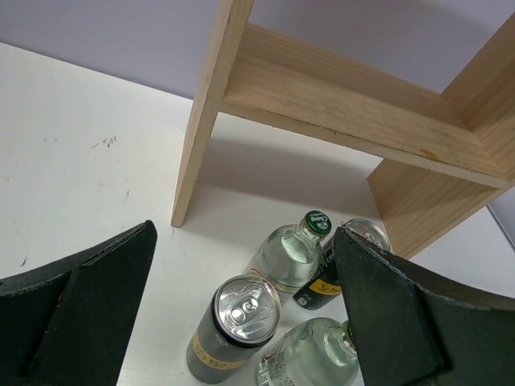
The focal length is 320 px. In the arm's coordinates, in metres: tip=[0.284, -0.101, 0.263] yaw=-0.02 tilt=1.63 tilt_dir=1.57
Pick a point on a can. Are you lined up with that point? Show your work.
Can: at (238, 323)
Going straight down, the gripper lands at: (162, 368)
Error right in the picture ≈ 0.034 m
Error up in the picture ≈ 0.001 m
Picture right, in the arm's axes = (cos(yaw), sin(yaw)) = (cos(-0.02), sin(-0.02)) = (1.000, -0.020)
Picture up, in the arm's axes = (-sin(yaw), cos(yaw)) = (0.020, 1.000)
Move = error right × picture right + error up × picture up = 0.034 × (1.000, -0.020) + 0.001 × (0.020, 1.000) = (0.034, 0.000) m
New position = tip + move = (0.284, -0.101) + (0.034, 0.000) = (0.318, -0.101) m
Length of the move = √(0.034² + 0.000²) = 0.034 m
Lined up (within 0.02 m)? 0.034 ≥ 0.02, so no
